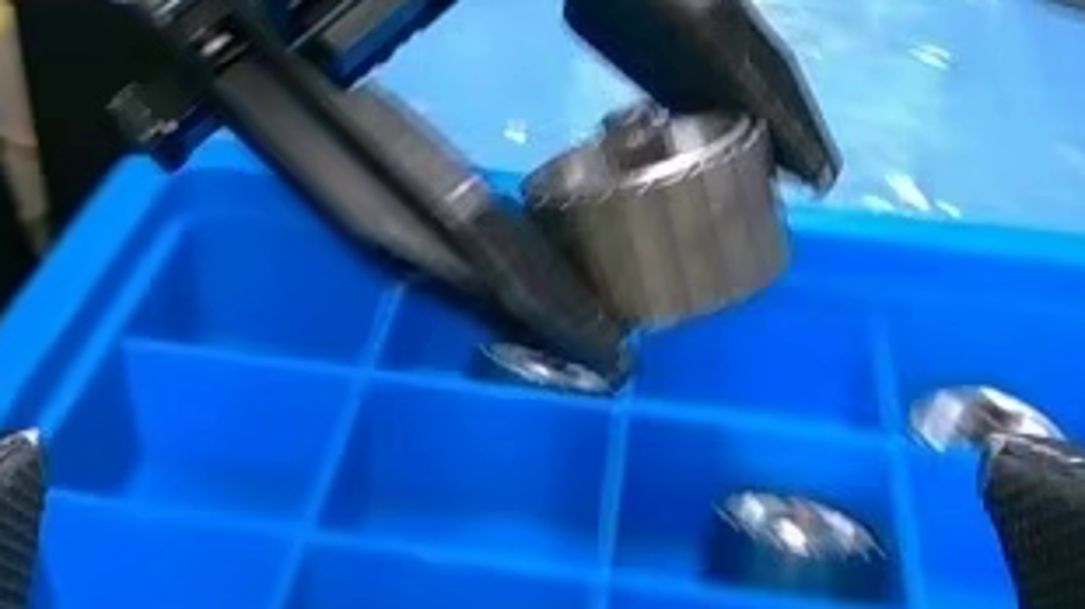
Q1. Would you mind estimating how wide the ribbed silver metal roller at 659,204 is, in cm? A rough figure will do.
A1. 3cm

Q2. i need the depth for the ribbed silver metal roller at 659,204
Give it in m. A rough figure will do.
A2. 0.19m

